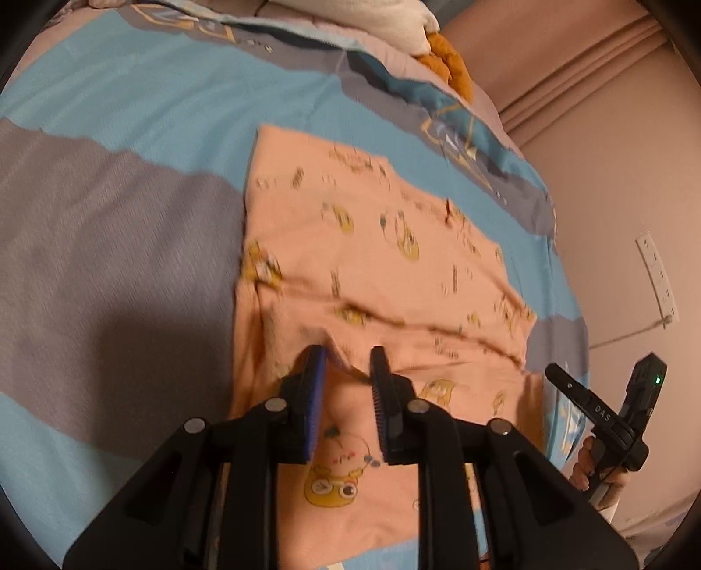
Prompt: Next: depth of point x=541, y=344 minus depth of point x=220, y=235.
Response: 21.8 cm

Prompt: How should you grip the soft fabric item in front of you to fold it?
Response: Pinch an edge, lift gently, fold over

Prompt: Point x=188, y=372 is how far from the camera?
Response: 10.6 cm

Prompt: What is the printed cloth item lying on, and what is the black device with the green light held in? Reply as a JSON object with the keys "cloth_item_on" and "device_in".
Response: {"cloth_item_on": "blue and grey bedding", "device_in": "a person's hand"}

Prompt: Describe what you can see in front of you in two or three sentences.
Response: A peach cloth item printed with small yellow cartoon figures lies partly folded on a bed with blue and grey bedding. Two black gripper jaws reach in from the bottom of the view, and at the right a hand holds a black device with a small green light. Behind the bed are a pinkish wall with a white socket strip and a pink curtain-like drape.

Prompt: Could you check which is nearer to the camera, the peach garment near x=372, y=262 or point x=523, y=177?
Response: The peach garment near x=372, y=262

